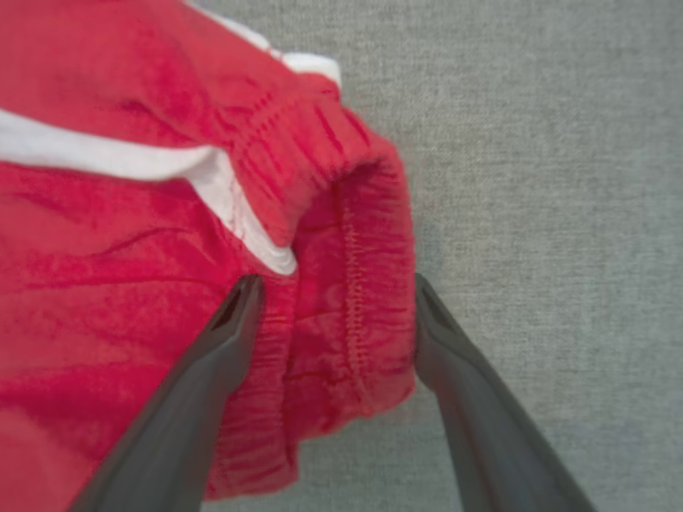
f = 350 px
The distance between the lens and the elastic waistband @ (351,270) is 0.097 meters.
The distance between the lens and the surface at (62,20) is 0.095 meters.
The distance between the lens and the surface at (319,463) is 0.107 meters.
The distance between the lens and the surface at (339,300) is 0.101 meters.
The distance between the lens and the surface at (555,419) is 0.108 meters.
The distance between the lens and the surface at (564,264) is 0.106 meters.
